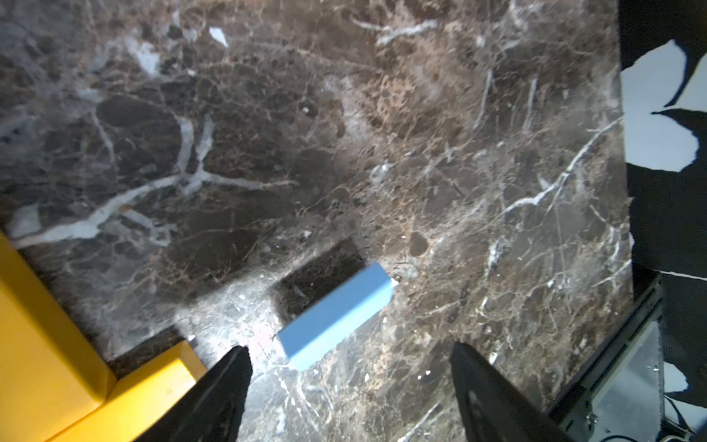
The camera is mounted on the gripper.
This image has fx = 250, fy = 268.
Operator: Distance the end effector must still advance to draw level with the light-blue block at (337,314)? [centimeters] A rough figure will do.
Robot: About 2 cm
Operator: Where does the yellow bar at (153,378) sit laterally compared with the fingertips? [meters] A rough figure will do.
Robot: Left: 0.08 m
